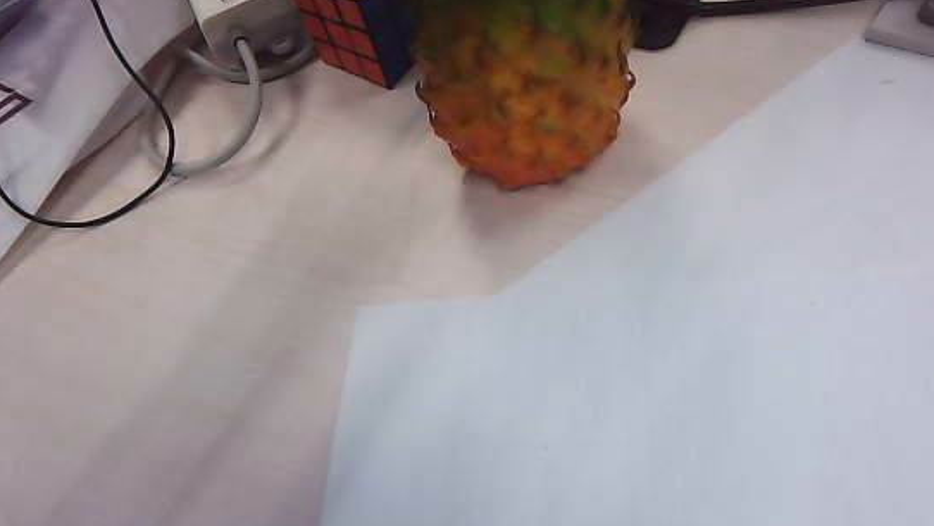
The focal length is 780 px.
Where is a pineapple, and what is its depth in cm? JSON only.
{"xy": [524, 21], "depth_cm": 30.5}
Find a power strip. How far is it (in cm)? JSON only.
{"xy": [236, 0], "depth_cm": 45.0}
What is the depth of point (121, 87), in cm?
45.9
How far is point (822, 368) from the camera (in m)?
0.311
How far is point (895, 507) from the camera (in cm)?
27.9
